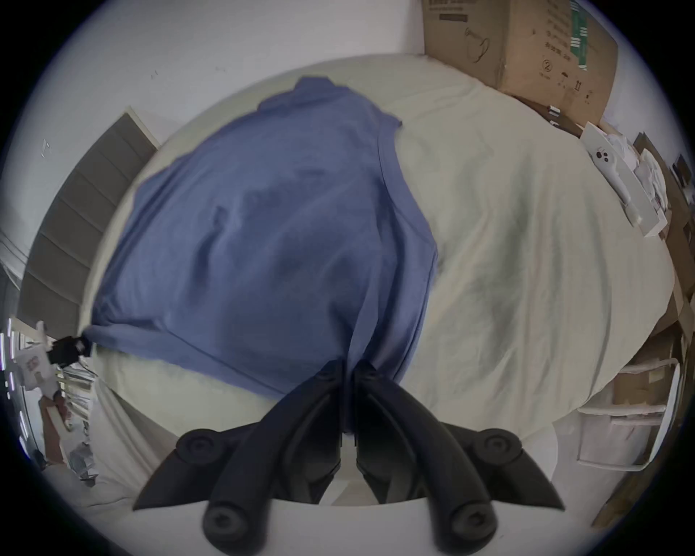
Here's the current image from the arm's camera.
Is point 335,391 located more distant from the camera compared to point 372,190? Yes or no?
no

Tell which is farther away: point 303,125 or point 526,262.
point 303,125

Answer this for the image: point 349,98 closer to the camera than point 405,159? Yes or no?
no

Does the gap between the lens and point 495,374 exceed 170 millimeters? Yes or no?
no

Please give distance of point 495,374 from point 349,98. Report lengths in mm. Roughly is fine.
roughly 394 millimeters

